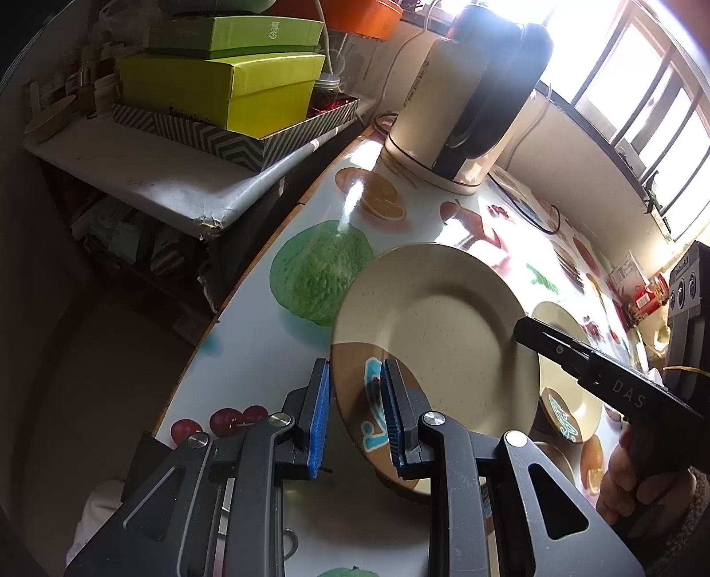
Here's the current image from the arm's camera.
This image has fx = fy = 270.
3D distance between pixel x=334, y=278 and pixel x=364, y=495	13.7 cm
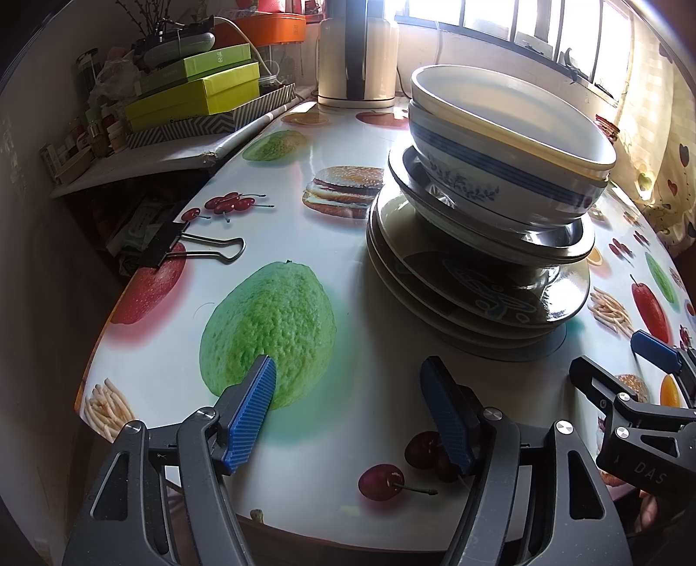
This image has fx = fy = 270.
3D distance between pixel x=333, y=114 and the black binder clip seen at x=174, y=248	31.6 cm
